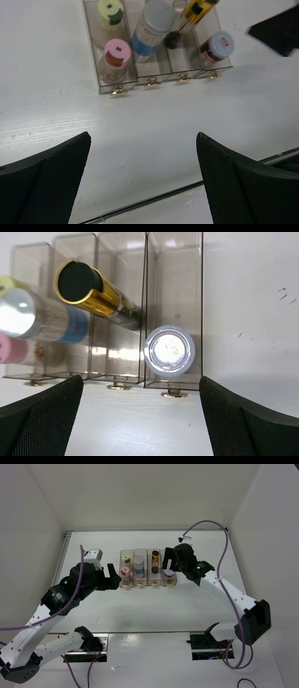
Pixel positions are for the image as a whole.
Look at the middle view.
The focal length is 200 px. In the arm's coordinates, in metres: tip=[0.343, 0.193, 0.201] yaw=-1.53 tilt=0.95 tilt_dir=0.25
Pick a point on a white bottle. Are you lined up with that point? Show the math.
White bottle: pixel (169, 349)
Spot straight below the gripper: (164, 374)
Gap right in the picture ≈ 0.006 m
Gap up in the picture ≈ 0.029 m
Picture right, in the arm's axes = (cos(yaw), sin(yaw)) = (cos(-1.53), sin(-1.53)) = (0.041, -0.999)
Picture up, in the arm's axes = (-sin(yaw), cos(yaw)) = (0.999, 0.041)
Move = gap right × picture right + gap up × picture up = 0.006 × (0.041, -0.999) + 0.029 × (0.999, 0.041) = (0.029, -0.005) m
Target = tip + move = (0.343, 0.193) + (0.029, -0.005) = (0.372, 0.188) m
Distance to move = √(0.029² + (-0.005)²) = 0.029 m
Lined up (within 0.02 m)? 0.029 ≥ 0.02, so no
